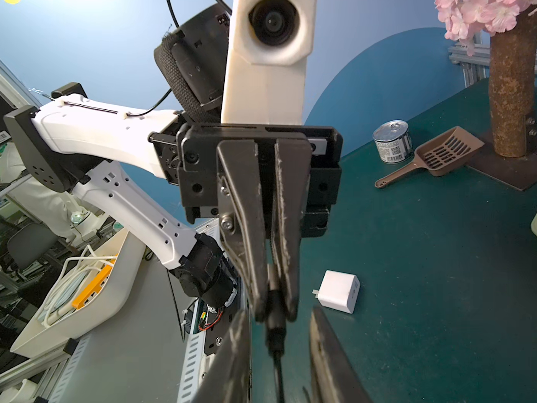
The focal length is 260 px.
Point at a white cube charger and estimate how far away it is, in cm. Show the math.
Position in the image: (336, 294)
Opposite edges: (320, 285), (357, 295)
Apparent size = sqrt((357 - 320)**2 + (295 - 285)**2) = 38 px
Actual size ~ 5.8 cm
Depth = focal length * actual size / apparent size = 260 * 5.8 / 38 = 39.7 cm
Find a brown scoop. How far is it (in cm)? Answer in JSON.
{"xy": [443, 153], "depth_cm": 54.2}
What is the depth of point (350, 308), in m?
0.39
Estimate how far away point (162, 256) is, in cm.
43.8
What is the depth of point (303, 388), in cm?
35.7
